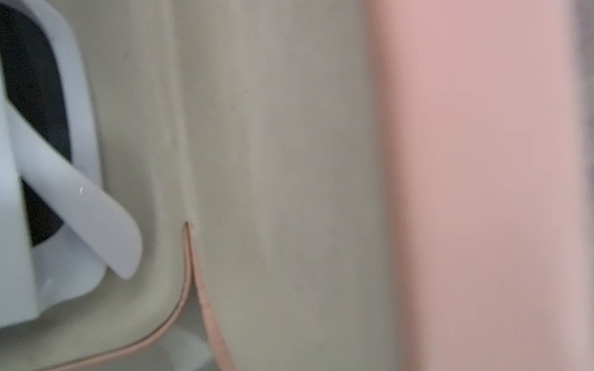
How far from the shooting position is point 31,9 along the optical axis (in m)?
0.079

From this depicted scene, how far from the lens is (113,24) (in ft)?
0.298

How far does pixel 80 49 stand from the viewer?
87mm

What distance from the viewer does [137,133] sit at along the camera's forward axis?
0.094m

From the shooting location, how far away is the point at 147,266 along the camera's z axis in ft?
0.308
